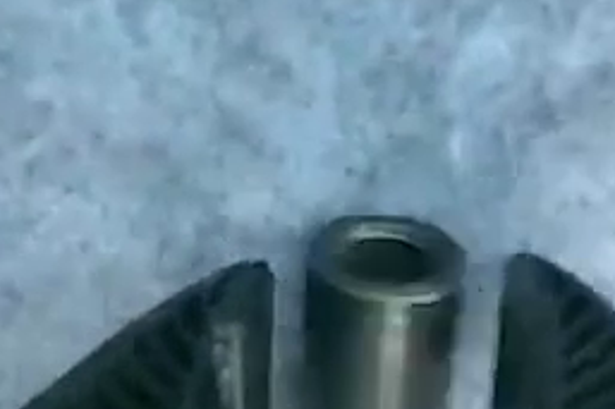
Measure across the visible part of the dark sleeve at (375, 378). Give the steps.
True size ≈ 1.5 cm
Endpoints: (301, 373), (451, 385)
Size in pixels = √((451 − 301)² + (385 − 373)²) = 150 px
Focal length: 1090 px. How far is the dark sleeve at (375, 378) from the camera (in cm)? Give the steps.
Distance = focal length × true size / size in pixels = 1090 × 1.5 / 150 = 10.9 cm
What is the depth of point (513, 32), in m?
0.113
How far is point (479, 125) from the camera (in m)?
0.117
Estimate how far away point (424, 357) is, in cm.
10.7
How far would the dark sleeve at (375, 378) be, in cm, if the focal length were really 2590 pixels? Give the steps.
Distance = focal length × true size / size in pixels = 2590 × 1.5 / 150 = 25.9 cm
